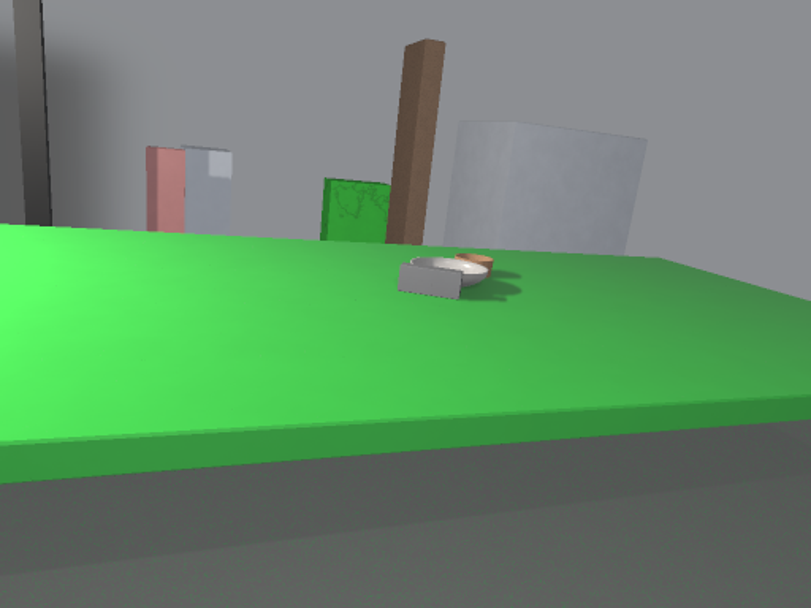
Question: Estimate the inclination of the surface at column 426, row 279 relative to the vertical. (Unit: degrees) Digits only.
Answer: 0

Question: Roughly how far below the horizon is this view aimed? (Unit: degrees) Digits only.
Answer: 15

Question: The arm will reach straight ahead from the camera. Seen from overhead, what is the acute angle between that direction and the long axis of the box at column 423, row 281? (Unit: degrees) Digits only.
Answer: 81

